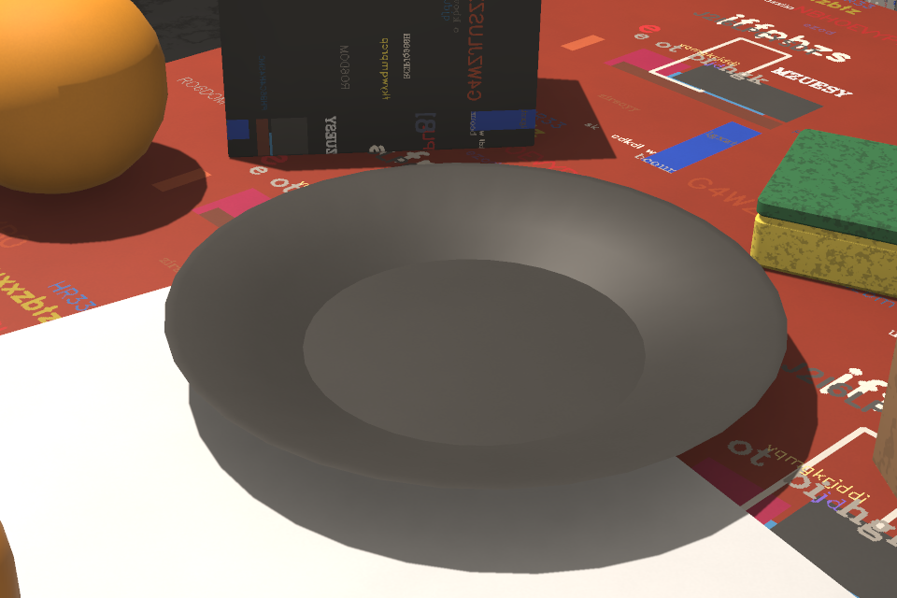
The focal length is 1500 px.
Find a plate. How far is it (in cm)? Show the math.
Pixel: (476, 326)
Opposite edges: (164, 317), (785, 334)
Size in pixels = sqrt((785 - 164)**2 + (334 - 317)**2) = 621 px
Real size ~ 17.0 cm
Depth = focal length * real size / size in pixels = 1500 * 17.0 / 621 = 41.1 cm
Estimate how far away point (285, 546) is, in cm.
36.0
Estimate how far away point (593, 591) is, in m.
0.348
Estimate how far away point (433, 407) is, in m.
0.403
